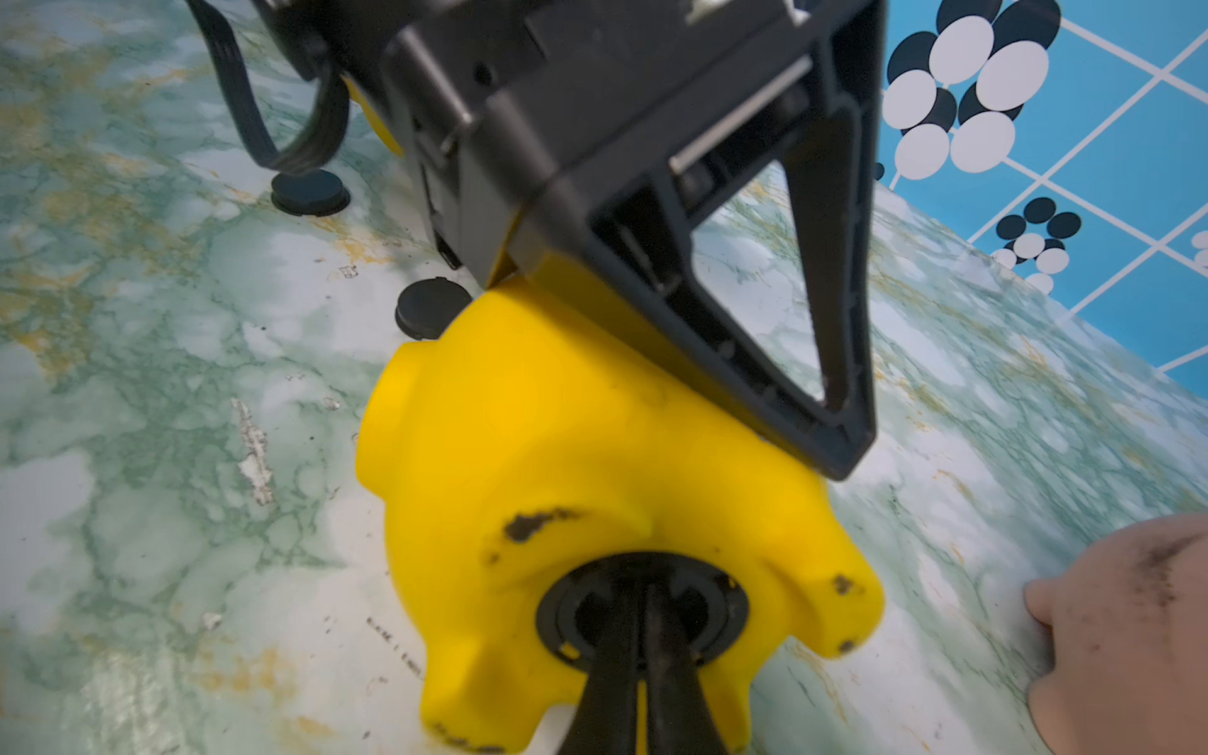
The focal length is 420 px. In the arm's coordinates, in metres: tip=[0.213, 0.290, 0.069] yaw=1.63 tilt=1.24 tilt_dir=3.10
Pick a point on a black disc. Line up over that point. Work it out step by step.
Black disc: pixel (316, 195)
Spot straight below the gripper: (629, 609)
Error right in the picture ≈ -0.165 m
Error up in the picture ≈ 0.192 m
Picture right, in the arm's axes = (cos(yaw), sin(yaw)) = (cos(1.63), sin(1.63)) = (-0.059, 0.998)
Picture up, in the arm's axes = (-sin(yaw), cos(yaw)) = (-0.998, -0.059)
Move = error right × picture right + error up × picture up = -0.165 × (-0.059, 0.998) + 0.192 × (-0.998, -0.059) = (-0.182, -0.176) m
New position = tip + move = (0.213, 0.290) + (-0.182, -0.176) = (0.031, 0.114) m
Length of the move = √((-0.182)² + (-0.176)²) = 0.253 m
Lined up already (within 0.02 m)? 0.253 ≥ 0.02, so no
